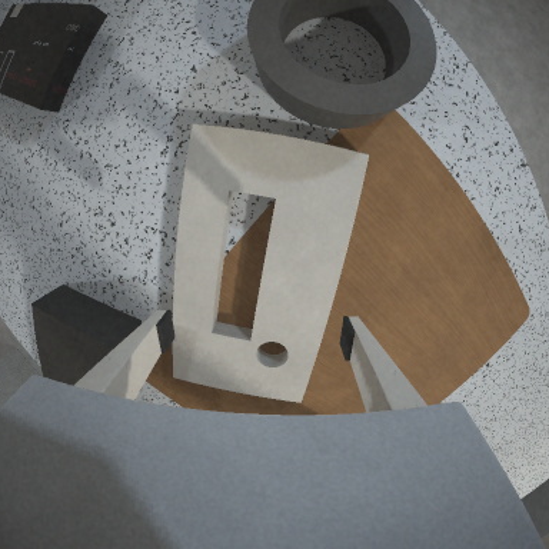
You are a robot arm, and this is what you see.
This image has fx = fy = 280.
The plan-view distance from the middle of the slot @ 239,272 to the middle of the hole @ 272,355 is 7.2cm.
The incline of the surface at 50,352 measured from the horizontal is 0°.
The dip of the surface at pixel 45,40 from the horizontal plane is 0°.
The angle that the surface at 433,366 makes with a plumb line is 90°.
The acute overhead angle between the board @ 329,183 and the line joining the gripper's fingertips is 81°.
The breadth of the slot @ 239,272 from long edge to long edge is 3.1cm.
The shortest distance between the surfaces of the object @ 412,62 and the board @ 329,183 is 1.4cm.
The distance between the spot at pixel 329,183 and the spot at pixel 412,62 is 9.4cm.
